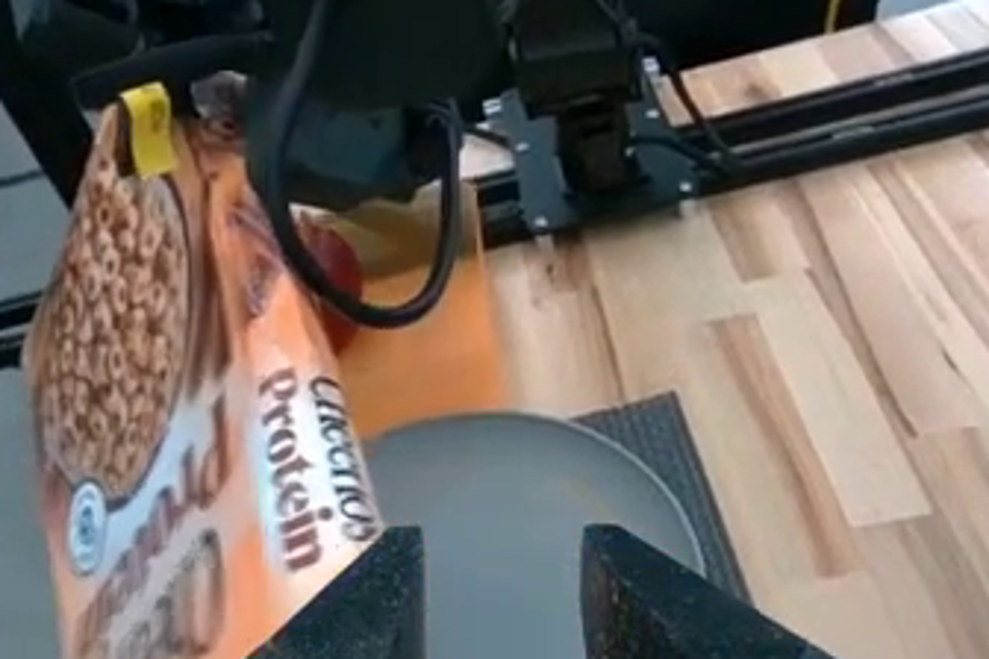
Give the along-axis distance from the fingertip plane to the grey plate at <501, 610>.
~34.5 centimeters.
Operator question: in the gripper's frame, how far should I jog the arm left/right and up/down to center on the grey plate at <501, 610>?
3.2 centimeters right, 23.3 centimeters down.
